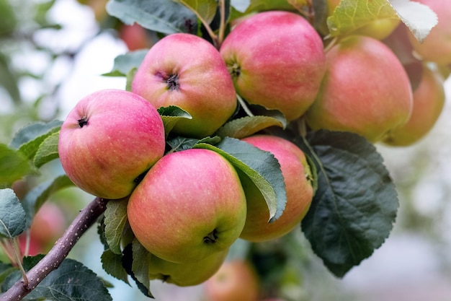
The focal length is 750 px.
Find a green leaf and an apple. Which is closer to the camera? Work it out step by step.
Green leaf: at (348, 200), depth ≈ 50.4 cm
Apple: at (187, 206), depth ≈ 40.6 cm
Compare the depths: 40.6 < 50.4
Answer: apple
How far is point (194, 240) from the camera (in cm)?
41.3
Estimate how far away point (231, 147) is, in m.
0.445
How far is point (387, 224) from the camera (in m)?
0.494
